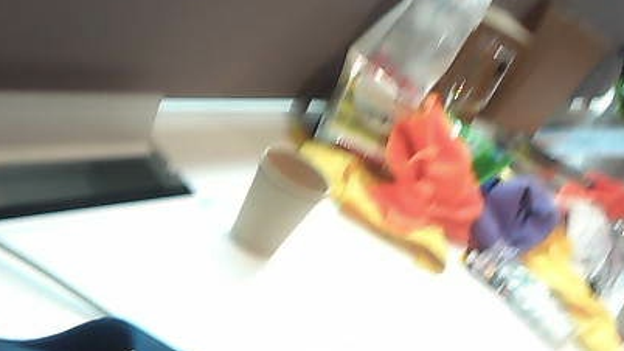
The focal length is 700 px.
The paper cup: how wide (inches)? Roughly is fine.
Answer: 2 in
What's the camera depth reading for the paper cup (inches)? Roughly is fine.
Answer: 26 in
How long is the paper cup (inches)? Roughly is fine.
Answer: 4 in
